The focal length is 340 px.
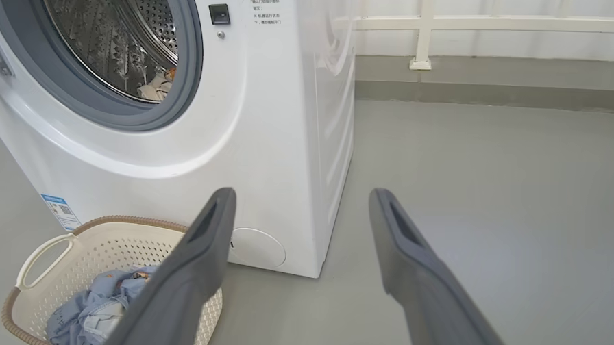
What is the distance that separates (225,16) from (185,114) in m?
0.157

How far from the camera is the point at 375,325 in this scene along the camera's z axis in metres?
0.546

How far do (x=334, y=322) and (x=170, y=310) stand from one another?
1.747 feet

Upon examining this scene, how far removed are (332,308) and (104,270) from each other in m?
0.405

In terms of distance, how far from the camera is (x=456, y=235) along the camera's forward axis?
2.216ft

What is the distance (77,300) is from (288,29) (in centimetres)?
53.3

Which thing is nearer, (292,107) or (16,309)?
(292,107)

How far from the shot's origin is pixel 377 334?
1.752 feet

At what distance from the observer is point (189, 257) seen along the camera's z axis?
7.5cm

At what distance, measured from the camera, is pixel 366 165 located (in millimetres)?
872

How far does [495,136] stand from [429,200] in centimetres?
34.5

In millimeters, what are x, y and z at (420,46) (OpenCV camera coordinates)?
(370, -414, 1100)

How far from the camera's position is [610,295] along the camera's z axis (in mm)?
557

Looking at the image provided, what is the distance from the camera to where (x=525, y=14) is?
3.345 ft

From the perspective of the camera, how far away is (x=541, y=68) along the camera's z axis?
1.114 m

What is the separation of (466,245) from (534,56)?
2.942 feet

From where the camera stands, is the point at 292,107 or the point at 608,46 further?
the point at 608,46

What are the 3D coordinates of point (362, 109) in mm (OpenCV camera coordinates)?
(181, -210, 1122)

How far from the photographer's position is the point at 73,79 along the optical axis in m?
0.503

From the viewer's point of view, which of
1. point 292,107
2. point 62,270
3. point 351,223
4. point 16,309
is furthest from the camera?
point 351,223

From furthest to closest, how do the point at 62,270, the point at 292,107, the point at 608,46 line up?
1. the point at 608,46
2. the point at 62,270
3. the point at 292,107

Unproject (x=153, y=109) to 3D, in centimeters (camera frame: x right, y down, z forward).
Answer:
(-21.3, -8.8, 45.9)
